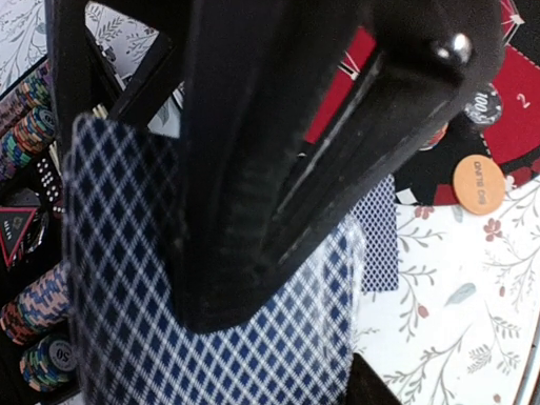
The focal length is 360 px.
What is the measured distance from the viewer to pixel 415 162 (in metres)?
0.26

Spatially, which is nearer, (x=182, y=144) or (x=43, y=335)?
(x=182, y=144)

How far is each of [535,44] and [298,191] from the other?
37.8 centimetres

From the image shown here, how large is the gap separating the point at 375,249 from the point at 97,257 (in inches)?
8.91

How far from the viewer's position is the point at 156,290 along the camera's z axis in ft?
0.19

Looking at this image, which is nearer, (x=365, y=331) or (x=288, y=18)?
(x=288, y=18)

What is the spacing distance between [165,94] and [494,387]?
30.0cm

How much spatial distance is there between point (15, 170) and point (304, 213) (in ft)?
1.04

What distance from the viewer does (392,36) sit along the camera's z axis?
4.7 centimetres

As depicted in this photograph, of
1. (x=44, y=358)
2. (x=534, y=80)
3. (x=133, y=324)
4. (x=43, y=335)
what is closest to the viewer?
(x=133, y=324)

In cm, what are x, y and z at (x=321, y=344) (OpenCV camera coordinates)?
(1.1, 3.0, 7.1)

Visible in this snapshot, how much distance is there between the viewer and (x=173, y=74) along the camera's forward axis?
4.31 inches

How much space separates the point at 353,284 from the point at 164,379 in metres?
0.04

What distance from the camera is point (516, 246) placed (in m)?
0.24

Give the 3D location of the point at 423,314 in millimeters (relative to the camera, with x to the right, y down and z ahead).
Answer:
(113, 83, 241)

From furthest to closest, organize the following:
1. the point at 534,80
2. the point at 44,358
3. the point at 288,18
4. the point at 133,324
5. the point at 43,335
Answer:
the point at 534,80
the point at 43,335
the point at 44,358
the point at 133,324
the point at 288,18

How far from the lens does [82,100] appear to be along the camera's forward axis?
0.09 meters

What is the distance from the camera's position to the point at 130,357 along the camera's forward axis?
53mm

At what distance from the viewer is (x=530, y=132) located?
0.844 ft

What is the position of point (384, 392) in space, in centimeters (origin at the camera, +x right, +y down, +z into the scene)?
(2.6, 4.4, 7.2)

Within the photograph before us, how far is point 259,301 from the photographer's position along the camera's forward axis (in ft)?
0.21

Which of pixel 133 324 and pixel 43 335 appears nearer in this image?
pixel 133 324

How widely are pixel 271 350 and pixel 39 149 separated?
302 millimetres
